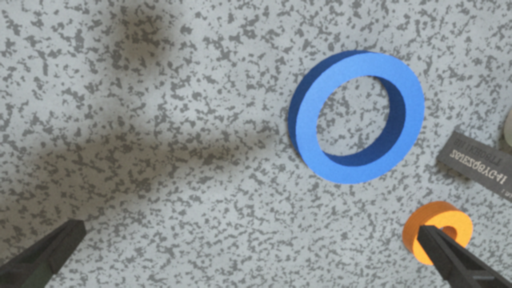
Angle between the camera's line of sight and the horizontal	66°
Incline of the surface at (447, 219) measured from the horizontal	0°
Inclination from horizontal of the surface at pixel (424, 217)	89°
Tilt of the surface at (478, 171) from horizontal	90°
